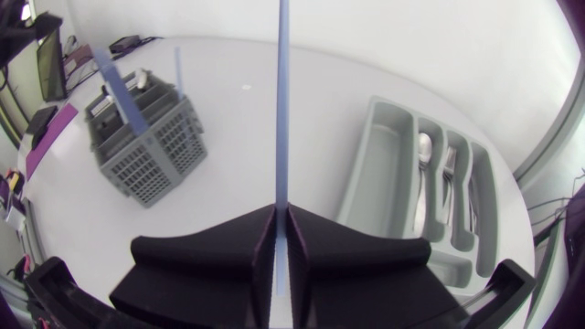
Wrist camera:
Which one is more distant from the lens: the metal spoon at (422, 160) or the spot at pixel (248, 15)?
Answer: spot at pixel (248, 15)
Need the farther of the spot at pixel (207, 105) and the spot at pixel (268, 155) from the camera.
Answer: spot at pixel (207, 105)
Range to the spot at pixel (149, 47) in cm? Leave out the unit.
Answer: 73.0
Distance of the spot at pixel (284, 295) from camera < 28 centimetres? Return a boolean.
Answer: true
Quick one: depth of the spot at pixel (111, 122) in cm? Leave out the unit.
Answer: 27.2
